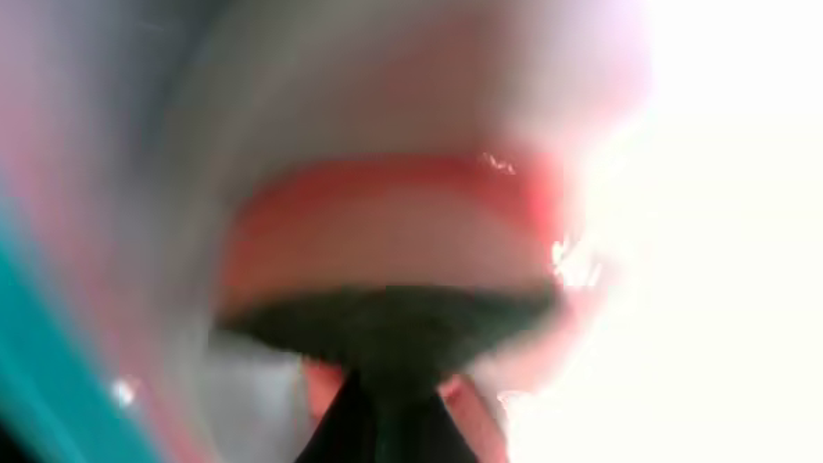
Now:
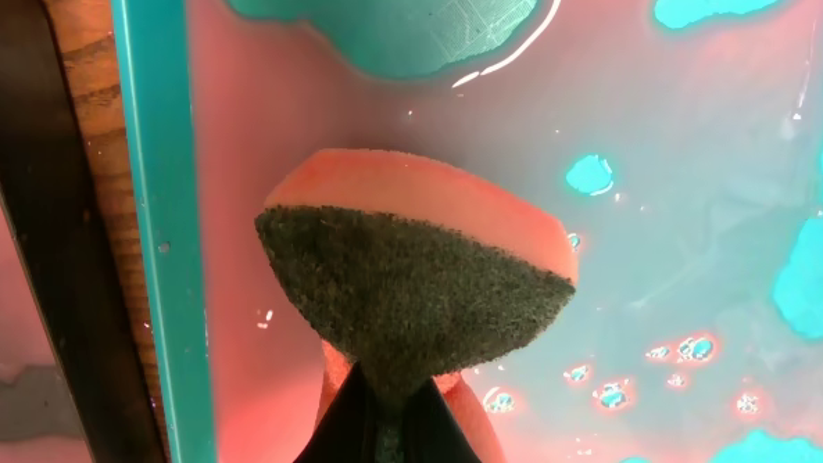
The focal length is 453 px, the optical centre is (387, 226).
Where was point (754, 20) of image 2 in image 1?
out of view
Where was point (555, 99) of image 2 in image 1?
out of view
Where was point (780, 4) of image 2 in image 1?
out of view
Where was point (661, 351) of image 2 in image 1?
out of view
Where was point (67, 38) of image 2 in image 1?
out of view
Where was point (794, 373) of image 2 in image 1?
out of view
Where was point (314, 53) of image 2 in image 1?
out of view
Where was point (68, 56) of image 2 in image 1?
out of view
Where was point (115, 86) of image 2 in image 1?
out of view
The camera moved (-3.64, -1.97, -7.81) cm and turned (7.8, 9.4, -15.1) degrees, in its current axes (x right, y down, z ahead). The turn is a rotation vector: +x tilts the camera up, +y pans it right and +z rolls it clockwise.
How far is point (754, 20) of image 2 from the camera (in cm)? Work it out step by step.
Match in image 1: out of view, so can't triangulate
Depth by eye ≈ 12.6 cm
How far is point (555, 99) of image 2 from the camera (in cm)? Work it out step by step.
Match in image 1: out of view, so can't triangulate
Depth by eye ≈ 13.5 cm
